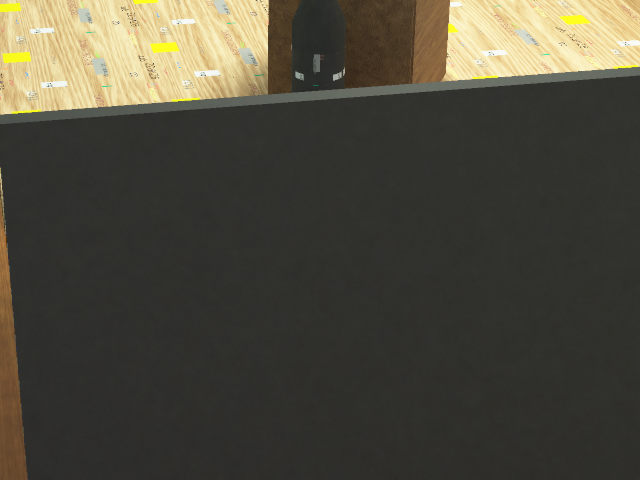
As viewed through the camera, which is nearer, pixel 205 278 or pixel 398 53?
pixel 205 278

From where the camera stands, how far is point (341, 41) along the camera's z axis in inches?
85.64

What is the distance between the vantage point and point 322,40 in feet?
7.076

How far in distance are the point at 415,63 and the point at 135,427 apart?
0.962 m

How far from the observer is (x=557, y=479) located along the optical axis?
160.8cm

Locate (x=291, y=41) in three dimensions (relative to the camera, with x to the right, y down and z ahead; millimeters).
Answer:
(-42, -291, 2277)

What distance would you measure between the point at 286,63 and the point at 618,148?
93.5cm

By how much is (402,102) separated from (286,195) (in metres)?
0.131

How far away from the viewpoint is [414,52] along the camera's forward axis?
223.9 cm

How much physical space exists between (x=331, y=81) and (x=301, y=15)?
0.103m

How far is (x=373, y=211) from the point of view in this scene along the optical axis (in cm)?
140.7

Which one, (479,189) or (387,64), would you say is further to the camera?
(387,64)

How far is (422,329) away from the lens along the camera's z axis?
4.857ft

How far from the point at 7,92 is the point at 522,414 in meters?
1.168

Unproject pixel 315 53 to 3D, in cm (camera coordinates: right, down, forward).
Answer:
(-0.6, -26.0, 216.6)

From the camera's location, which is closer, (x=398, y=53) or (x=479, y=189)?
(x=479, y=189)

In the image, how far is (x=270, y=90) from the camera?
232.3 centimetres

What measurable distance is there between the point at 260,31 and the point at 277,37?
39.3 cm

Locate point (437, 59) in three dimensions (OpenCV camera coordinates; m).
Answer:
(0.183, -0.281, 2.424)

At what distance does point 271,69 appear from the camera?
2307mm

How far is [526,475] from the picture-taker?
5.235ft
